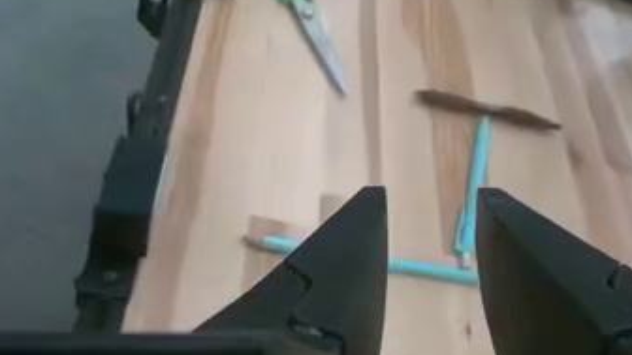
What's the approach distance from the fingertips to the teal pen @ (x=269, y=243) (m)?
0.208 m.
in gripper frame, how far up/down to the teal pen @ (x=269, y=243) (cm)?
The gripper should go 14.4 cm down.
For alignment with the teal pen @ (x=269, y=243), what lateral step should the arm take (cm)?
About 7.2 cm left.
